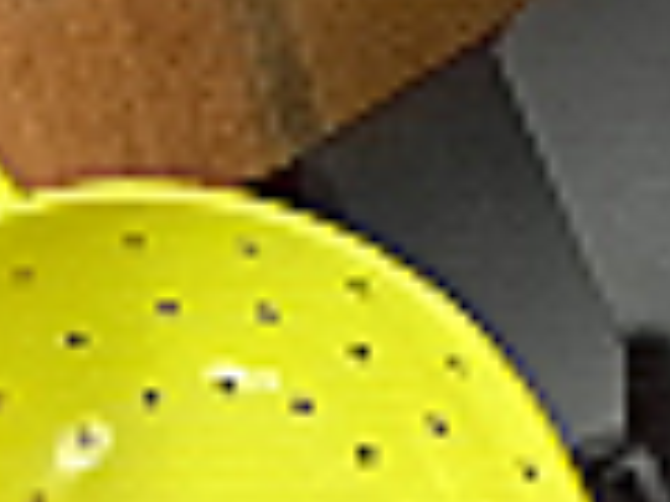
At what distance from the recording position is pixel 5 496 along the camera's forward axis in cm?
15.6

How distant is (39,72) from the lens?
1.12 metres

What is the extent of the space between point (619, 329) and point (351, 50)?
0.48m

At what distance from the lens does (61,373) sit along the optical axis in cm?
15.7

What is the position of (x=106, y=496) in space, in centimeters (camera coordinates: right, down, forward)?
(-3.3, 3.6, 15.6)

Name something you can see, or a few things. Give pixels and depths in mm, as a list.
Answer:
- yellow colander (106,485): 156 mm

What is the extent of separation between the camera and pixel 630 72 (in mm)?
473

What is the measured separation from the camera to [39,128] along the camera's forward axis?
1131 millimetres

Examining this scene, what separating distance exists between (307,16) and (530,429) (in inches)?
31.81

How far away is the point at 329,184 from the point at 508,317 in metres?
0.16

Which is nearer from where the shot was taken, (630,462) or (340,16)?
(630,462)

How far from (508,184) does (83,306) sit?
0.43 meters

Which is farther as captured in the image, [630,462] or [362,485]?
[630,462]

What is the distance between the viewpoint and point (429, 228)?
59.1 cm

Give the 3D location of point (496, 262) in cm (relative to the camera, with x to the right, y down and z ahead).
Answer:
(9.1, 0.6, 55.7)

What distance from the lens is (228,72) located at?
969 mm

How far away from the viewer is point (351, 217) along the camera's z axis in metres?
0.63

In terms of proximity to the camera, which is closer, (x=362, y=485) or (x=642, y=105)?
(x=362, y=485)
